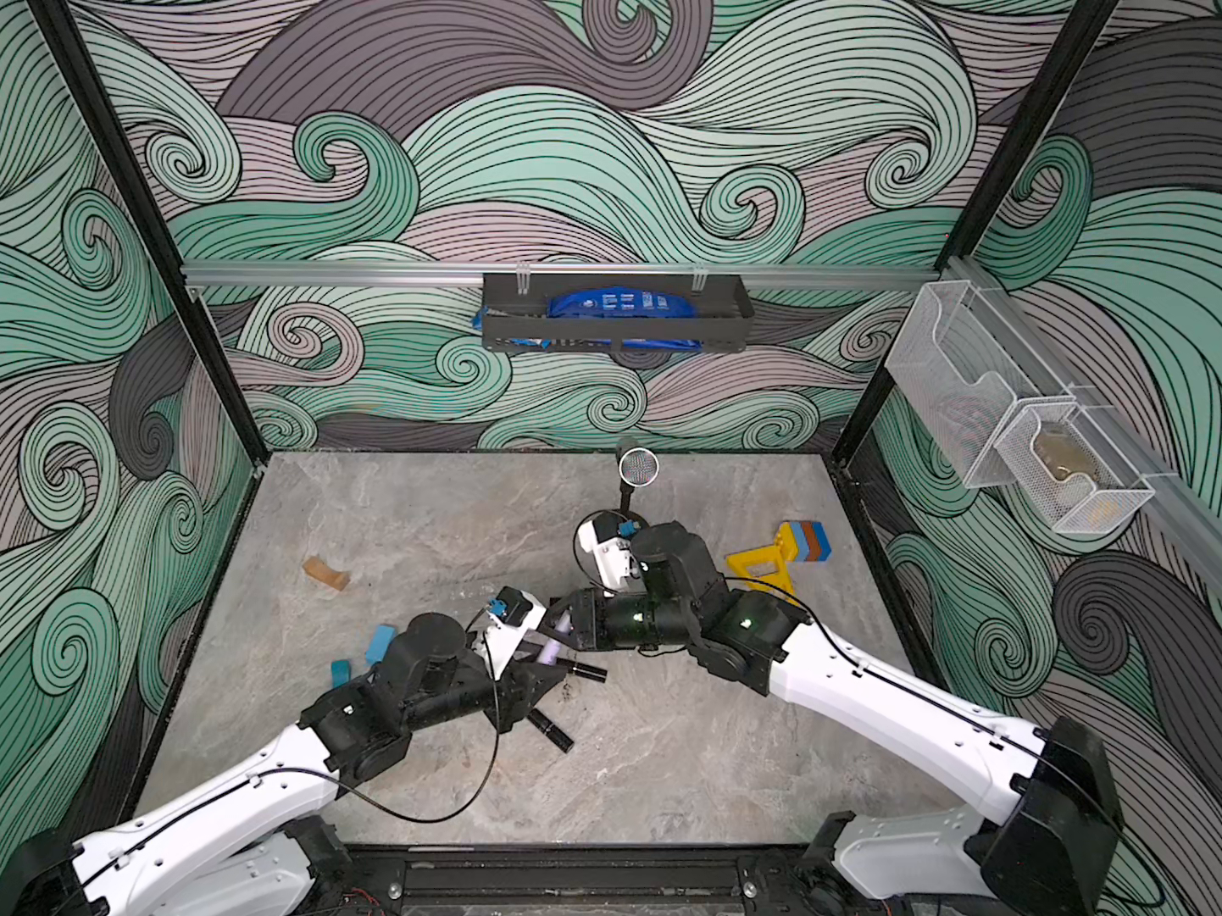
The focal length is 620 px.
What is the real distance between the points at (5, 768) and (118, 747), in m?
0.190
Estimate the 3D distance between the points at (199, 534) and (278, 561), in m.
0.143
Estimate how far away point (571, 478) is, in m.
1.203
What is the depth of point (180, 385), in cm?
100.4
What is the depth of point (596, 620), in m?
0.637
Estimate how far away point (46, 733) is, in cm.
72.0
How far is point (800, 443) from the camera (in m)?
1.275
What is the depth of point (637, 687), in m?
0.923
